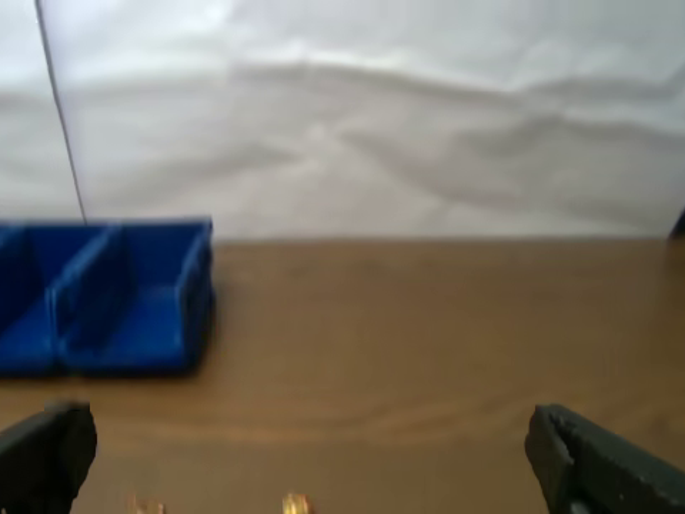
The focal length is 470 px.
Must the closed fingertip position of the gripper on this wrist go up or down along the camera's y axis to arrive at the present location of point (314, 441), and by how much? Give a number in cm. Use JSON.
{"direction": "down", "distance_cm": 9.9}

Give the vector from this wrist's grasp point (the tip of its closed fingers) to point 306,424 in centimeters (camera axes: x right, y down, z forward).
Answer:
(-2.1, 9.1, 24.1)

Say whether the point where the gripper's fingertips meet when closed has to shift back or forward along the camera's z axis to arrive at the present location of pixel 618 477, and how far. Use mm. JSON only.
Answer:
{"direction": "back", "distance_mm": 24}

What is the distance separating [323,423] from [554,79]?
0.47 meters

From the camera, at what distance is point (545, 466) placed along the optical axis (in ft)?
0.32

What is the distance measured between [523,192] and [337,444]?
1.435 ft

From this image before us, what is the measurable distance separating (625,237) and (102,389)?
2.213ft

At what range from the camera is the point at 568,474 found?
0.288 feet

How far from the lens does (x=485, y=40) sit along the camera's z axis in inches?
21.14

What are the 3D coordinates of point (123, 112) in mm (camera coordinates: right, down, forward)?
(-260, -172, 540)

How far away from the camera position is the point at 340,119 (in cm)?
56.3

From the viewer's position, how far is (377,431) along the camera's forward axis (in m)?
0.34

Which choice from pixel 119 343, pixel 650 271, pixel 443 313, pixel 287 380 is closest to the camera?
pixel 287 380

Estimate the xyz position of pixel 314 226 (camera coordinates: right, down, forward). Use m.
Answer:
(-0.038, -0.041, 0.623)

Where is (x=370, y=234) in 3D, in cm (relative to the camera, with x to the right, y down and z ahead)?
(3.6, -3.0, 63.4)

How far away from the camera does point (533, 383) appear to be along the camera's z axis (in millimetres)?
390

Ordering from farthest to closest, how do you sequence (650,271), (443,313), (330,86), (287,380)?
1. (650,271)
2. (330,86)
3. (443,313)
4. (287,380)

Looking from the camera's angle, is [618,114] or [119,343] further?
[618,114]

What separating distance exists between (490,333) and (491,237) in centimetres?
23.0

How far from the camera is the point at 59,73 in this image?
0.52m

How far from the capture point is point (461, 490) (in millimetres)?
297

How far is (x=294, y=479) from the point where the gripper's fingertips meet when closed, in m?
0.23

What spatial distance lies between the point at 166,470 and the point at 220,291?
0.762 ft

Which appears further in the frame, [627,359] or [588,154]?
[588,154]

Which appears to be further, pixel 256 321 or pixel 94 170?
pixel 94 170

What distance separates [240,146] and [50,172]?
0.24 metres

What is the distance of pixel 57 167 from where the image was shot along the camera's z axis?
560mm
